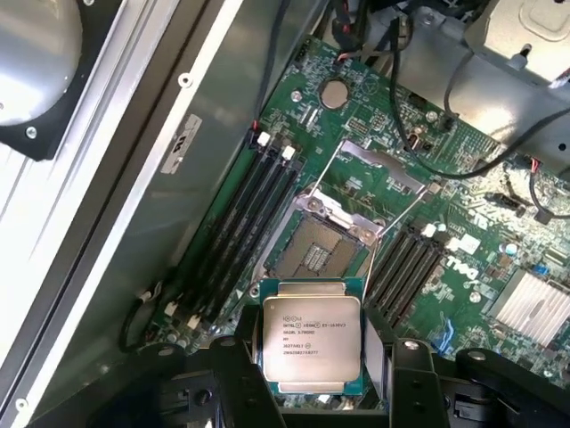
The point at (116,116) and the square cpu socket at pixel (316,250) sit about 20.6 cm from each other.
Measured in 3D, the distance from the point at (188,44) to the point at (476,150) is 22.6 cm.
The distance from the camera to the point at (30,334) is 13.1 cm.
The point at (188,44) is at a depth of 11.7 cm.
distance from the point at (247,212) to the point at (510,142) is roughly 21.2 cm
